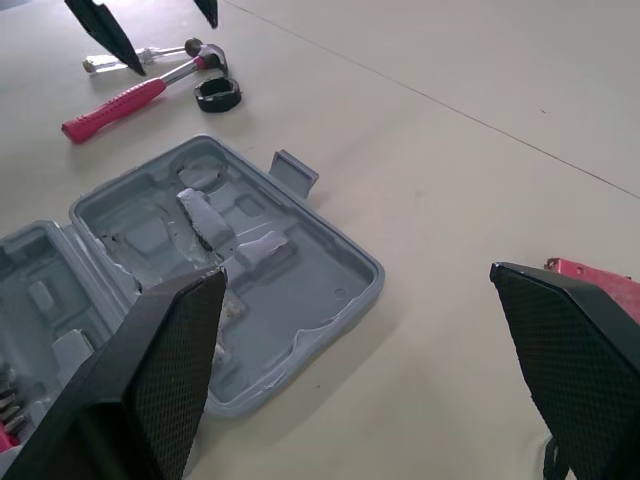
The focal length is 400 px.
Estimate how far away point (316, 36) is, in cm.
47.9
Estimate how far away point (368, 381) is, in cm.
20.9
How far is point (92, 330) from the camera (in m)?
0.226
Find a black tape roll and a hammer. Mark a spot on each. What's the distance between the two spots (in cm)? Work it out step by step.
Black tape roll: pixel (218, 94), depth ≈ 38.0 cm
Hammer: pixel (78, 129), depth ≈ 35.2 cm
Difference across the image ≈ 12.7 cm
Depth difference = 38.0 - 35.2 = 2.8 cm
Straight-line distance = √(difference across the image² + depth difference²) = √(12.7² + 2.8²) = 13.0 cm
